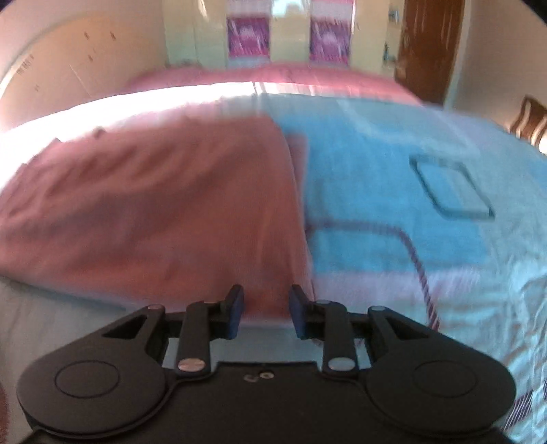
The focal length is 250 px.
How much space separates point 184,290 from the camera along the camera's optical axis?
0.149 m

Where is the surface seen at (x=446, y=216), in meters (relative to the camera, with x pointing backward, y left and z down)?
(-0.231, -0.193, -0.020)

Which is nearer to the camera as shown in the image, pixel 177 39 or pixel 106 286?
pixel 106 286

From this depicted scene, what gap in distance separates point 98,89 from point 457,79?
3.870 metres

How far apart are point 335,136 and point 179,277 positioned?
28.3 cm

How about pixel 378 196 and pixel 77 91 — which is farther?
pixel 77 91

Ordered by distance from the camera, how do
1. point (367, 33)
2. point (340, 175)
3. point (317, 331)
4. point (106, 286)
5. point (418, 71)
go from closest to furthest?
point (317, 331) < point (106, 286) < point (340, 175) < point (367, 33) < point (418, 71)

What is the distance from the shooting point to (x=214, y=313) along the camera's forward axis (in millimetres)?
94

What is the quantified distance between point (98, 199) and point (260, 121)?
19.9 cm

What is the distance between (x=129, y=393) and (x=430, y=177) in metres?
0.348

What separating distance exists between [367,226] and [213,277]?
14.5 centimetres

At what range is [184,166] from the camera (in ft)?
0.758

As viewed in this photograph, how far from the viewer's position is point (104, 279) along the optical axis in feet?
0.504

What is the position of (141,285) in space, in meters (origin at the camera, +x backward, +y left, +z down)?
(-0.151, 0.085, 0.034)

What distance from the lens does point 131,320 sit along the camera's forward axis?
77 mm

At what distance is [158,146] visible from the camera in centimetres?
25.8

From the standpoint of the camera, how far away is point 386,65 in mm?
2131

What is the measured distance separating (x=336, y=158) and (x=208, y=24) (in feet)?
8.005

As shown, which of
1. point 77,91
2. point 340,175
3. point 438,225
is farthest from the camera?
point 77,91

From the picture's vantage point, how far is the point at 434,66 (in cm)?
219.5

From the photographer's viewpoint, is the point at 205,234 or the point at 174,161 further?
the point at 174,161

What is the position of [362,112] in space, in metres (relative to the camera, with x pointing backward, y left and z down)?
(-0.390, -0.161, -0.212)

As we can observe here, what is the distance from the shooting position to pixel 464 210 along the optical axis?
237 millimetres
